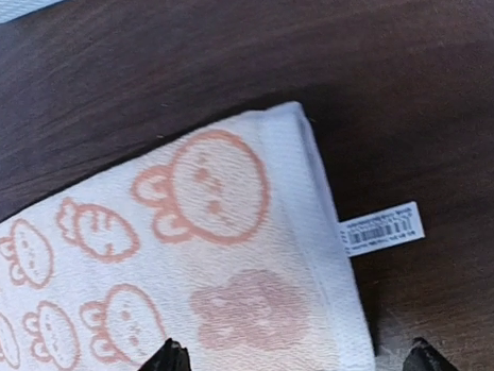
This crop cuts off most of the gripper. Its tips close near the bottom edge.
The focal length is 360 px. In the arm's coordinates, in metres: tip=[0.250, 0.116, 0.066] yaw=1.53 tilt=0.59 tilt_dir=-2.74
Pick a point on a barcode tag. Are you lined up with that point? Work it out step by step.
Barcode tag: at (395, 225)
Where the gripper would land: (328, 313)
Error right in the image ≈ 0.028 m
Error up in the image ≈ 0.035 m
Image right, in the arm's axes = (cos(yaw), sin(yaw)) = (cos(1.53), sin(1.53)) = (0.041, 0.999)
Image up, in the arm's axes = (-sin(yaw), cos(yaw)) = (-0.999, 0.041)
Move = error right × image right + error up × image up = 0.028 × (0.041, 0.999) + 0.035 × (-0.999, 0.041) = (-0.034, 0.029) m
New position = tip + move = (0.250, 0.116) + (-0.034, 0.029) = (0.216, 0.145) m
Length of the move = √((-0.034)² + 0.029²) = 0.045 m
Lined up (within 0.02 m)? 0.045 ≥ 0.02, so no
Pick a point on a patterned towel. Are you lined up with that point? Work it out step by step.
Patterned towel: at (202, 243)
Where the gripper would land: (328, 313)
Error right in the image ≈ -0.056 m
Error up in the image ≈ 0.029 m
Image right, in the arm's axes = (cos(yaw), sin(yaw)) = (cos(1.53), sin(1.53)) = (0.041, 0.999)
Image up, in the arm's axes = (-sin(yaw), cos(yaw)) = (-0.999, 0.041)
Move = error right × image right + error up × image up = -0.056 × (0.041, 0.999) + 0.029 × (-0.999, 0.041) = (-0.031, -0.055) m
New position = tip + move = (0.250, 0.116) + (-0.031, -0.055) = (0.219, 0.061) m
Length of the move = √((-0.031)² + (-0.055)²) = 0.063 m
Lined up (within 0.02 m)? 0.063 ≥ 0.02, so no
